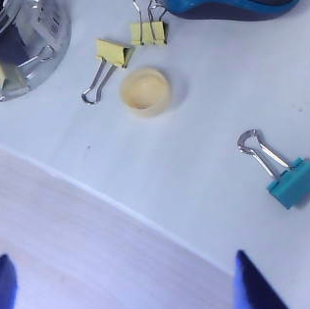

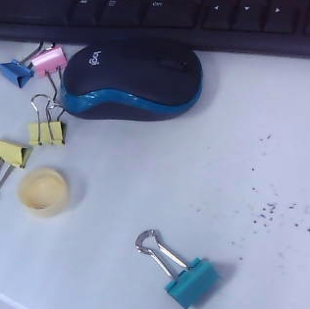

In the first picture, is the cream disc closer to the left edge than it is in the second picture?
no

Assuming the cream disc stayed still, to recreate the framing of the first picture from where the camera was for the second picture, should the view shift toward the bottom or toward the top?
toward the bottom

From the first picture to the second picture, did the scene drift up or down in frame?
down

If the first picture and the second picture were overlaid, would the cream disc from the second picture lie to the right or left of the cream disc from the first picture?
left

